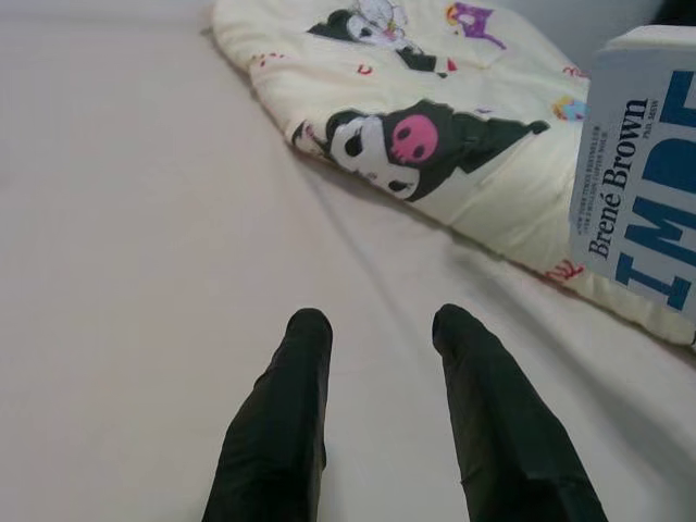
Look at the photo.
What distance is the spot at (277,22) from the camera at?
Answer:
The spot at (277,22) sits about 23.7 inches away.
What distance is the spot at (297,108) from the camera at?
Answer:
The spot at (297,108) sits about 17.9 inches away.
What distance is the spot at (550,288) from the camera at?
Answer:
The spot at (550,288) sits about 15.2 inches away.
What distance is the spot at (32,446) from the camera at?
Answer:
The spot at (32,446) sits about 8.5 inches away.
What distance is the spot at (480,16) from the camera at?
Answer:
The spot at (480,16) sits about 30.7 inches away.
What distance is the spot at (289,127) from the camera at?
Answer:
The spot at (289,127) sits about 18.0 inches away.
